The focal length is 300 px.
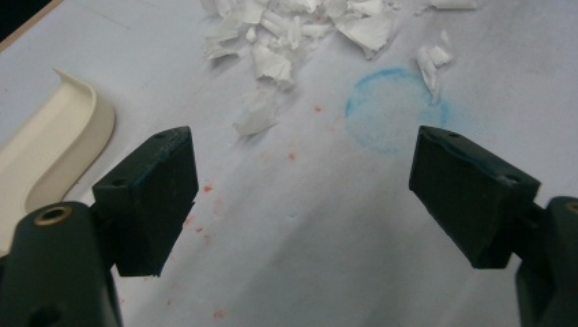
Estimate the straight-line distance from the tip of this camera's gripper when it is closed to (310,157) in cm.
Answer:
3.5

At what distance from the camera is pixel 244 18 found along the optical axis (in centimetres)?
19.6

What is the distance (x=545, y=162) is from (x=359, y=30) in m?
0.106

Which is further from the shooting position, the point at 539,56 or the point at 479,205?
the point at 539,56

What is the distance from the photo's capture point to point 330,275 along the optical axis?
0.378ft

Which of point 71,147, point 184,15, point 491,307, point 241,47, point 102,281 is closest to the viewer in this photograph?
point 102,281

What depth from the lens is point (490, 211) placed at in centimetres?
7.2

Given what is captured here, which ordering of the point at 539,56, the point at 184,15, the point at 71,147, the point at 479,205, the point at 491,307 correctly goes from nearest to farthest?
the point at 479,205, the point at 491,307, the point at 539,56, the point at 71,147, the point at 184,15

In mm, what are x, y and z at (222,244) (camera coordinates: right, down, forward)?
(-30, 37, 134)

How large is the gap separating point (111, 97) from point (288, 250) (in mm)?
178

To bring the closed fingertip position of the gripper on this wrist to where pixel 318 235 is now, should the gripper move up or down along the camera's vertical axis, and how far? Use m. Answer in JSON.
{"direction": "down", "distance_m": 0.034}

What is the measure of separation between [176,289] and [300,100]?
0.362ft

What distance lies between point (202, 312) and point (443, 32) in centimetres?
17.8

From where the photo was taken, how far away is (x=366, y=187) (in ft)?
0.418

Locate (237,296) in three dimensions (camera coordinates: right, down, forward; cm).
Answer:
(-2.1, 5.5, 12.2)

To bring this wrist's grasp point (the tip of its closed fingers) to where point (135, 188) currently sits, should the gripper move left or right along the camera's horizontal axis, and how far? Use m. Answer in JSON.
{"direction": "left", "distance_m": 0.041}

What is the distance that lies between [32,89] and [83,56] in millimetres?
54

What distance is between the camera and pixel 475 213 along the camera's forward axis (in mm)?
77

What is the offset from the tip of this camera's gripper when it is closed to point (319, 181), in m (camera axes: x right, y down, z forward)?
(0.009, 0.013, 0.027)

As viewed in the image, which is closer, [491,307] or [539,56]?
[491,307]

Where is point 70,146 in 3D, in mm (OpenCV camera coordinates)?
(-125, -10, 168)

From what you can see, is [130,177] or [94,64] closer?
[130,177]

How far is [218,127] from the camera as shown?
0.168 meters

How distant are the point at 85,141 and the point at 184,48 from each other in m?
0.093

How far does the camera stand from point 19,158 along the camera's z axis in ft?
0.684

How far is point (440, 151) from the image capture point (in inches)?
3.46

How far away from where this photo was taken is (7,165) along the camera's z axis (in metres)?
0.209
